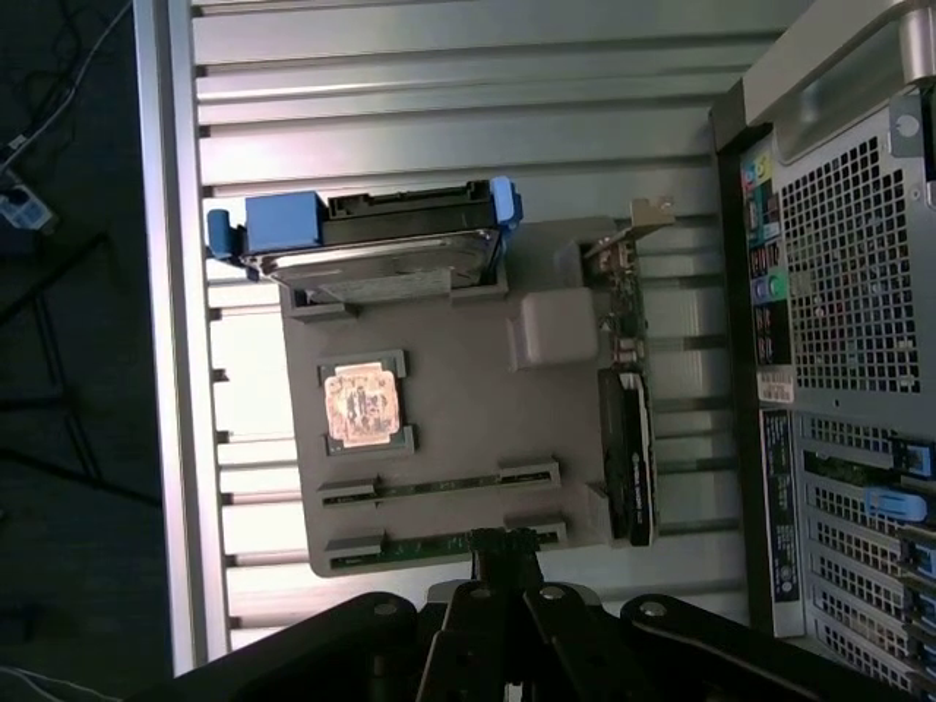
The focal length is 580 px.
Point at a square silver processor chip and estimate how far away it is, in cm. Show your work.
Location: (361, 402)
Opposite edges: (358, 365), (366, 445)
Size in the image = sqrt((366 - 358)^2 + (445 - 365)^2) = 80 px
Actual size: about 4.9 cm
Depth = focal length * actual size / size in the image = 580 * 4.9 / 80 = 35.5 cm
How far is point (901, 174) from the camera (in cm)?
23.5
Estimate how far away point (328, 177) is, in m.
0.372
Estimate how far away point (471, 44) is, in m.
0.375
